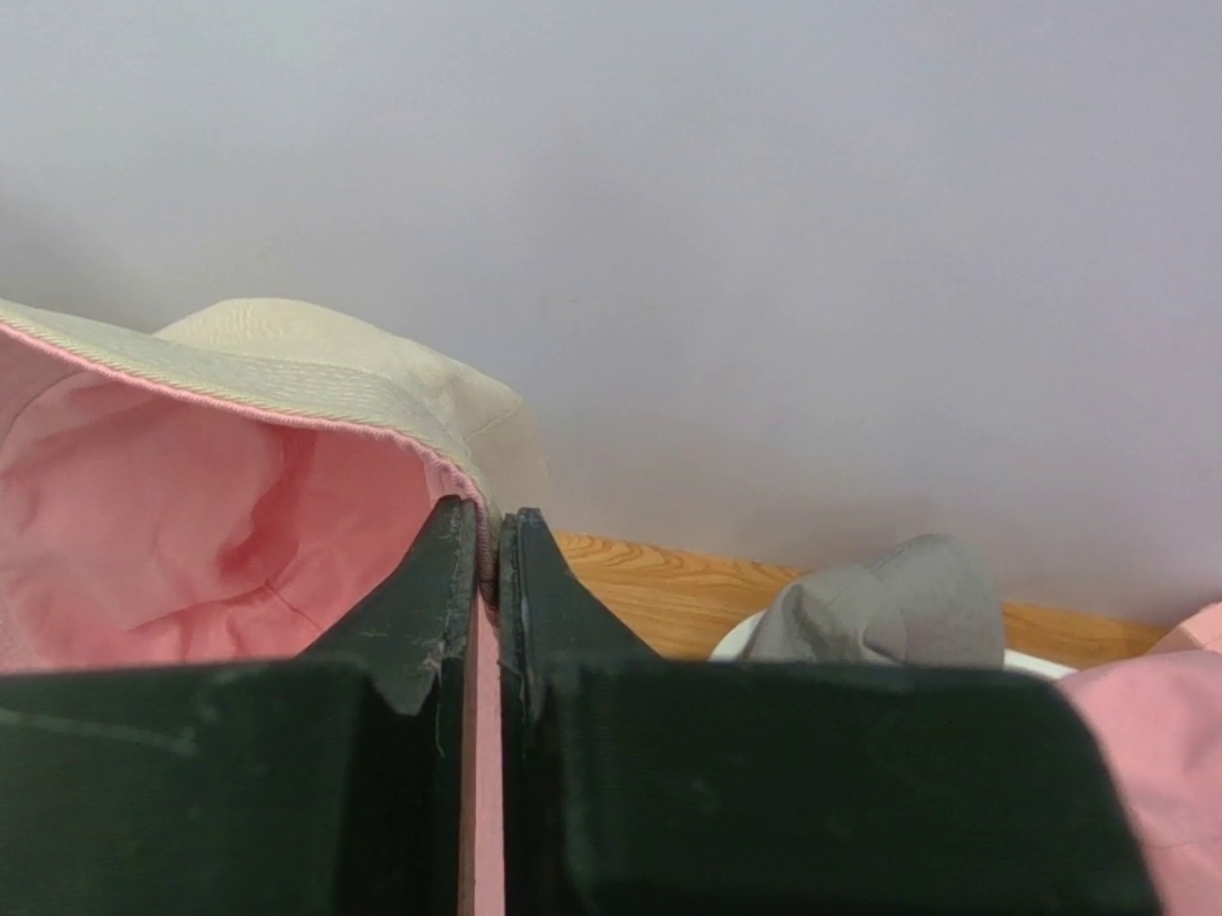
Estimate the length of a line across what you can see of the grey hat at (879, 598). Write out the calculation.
True size ≈ 11.3 cm
Edge pixels: (779, 595), (1001, 602)
Apparent size = √((1001 - 779)² + (602 - 595)²) = 222 px
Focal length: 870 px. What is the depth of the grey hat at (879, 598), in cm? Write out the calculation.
Depth = focal length · true size / apparent size = 870 · 11.3 / 222 = 44.3 cm
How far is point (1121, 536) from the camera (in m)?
0.507
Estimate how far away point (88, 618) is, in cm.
23.3
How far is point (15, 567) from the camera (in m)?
0.227
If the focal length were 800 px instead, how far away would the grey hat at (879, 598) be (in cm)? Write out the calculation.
Depth = focal length · true size / apparent size = 800 · 11.3 / 222 = 40.7 cm
